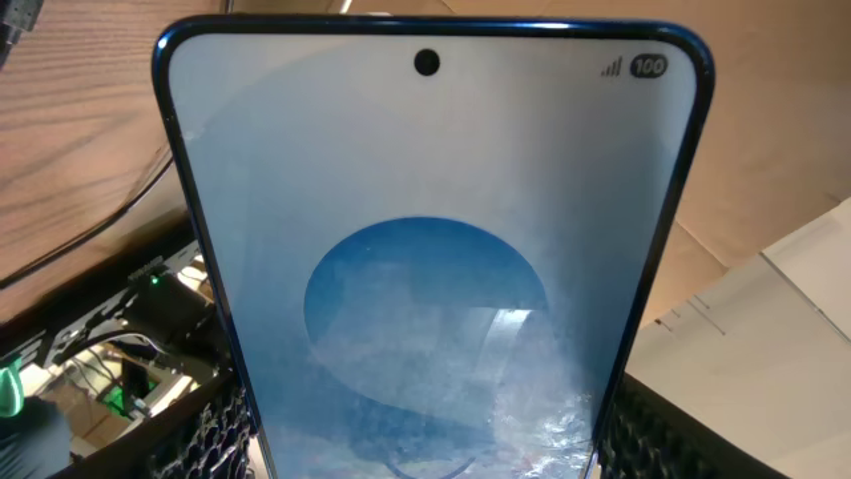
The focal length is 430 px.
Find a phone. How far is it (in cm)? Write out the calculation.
Position in the image: (432, 161)
Edges: (200, 245), (661, 250)
Apparent size = √((661 - 200)² + (250 - 245)²) = 461 px
True size ≈ 7.4 cm
Depth = focal length × true size / apparent size = 430 × 7.4 / 461 = 6.9 cm
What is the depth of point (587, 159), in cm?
6.1
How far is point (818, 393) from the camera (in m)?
2.154
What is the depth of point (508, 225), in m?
0.067
